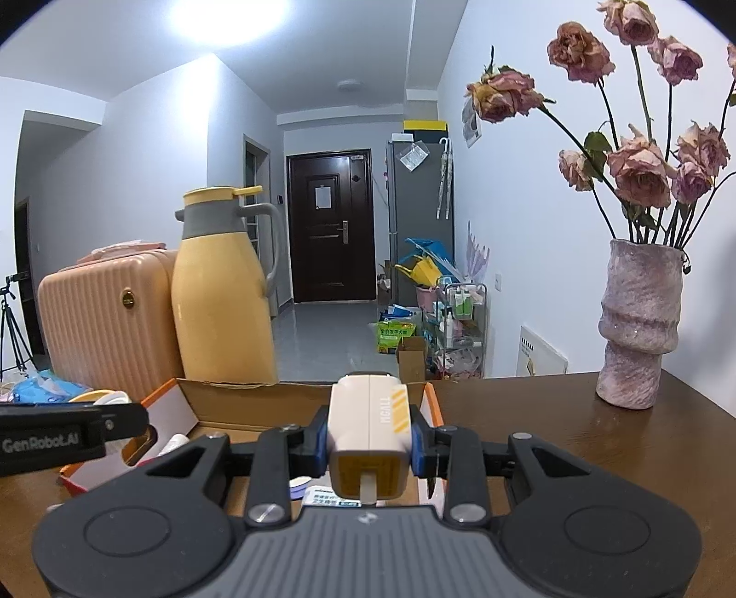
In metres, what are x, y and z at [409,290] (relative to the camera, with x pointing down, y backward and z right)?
(-0.356, -2.921, 0.342)

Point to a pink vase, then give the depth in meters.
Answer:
[640,331], 0.349 meters

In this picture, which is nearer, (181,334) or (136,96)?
(181,334)

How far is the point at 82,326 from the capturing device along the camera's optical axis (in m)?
0.395

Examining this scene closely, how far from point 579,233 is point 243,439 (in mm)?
1026

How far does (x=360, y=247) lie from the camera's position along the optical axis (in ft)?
14.380

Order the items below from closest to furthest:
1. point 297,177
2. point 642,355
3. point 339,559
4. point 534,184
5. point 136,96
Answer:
point 339,559, point 642,355, point 534,184, point 136,96, point 297,177

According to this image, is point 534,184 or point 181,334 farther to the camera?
point 534,184

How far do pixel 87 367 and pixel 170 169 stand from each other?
2580 millimetres

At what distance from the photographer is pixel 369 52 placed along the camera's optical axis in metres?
2.343

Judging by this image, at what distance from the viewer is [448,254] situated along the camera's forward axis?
280.2 centimetres

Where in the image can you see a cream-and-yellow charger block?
[368, 428]

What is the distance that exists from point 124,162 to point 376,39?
2.454 meters

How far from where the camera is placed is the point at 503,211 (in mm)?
1545

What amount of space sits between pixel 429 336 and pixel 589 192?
169.9 centimetres

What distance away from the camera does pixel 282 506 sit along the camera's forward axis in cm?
5.8

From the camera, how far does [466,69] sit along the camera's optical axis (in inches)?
67.78

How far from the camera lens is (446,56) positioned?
214.0cm

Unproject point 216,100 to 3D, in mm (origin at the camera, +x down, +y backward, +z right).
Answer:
(-1983, -2212, -1299)

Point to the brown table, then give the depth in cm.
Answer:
(575, 437), 35.4 cm
